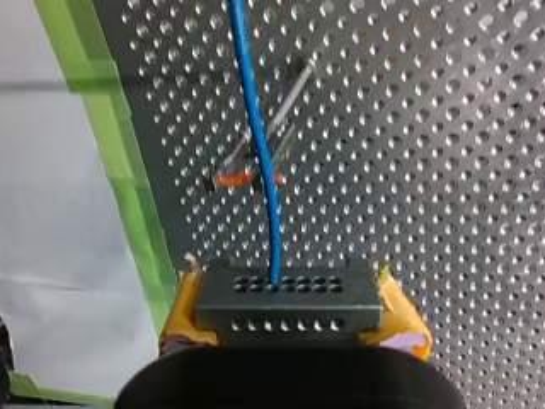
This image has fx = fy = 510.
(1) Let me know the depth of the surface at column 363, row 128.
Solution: 38.5 cm
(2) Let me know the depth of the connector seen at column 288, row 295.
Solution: 12.5 cm
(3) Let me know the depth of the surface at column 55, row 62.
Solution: 42.5 cm
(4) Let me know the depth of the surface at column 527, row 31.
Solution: 32.2 cm
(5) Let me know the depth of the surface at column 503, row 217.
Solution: 39.4 cm
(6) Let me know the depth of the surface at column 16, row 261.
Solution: 59.7 cm
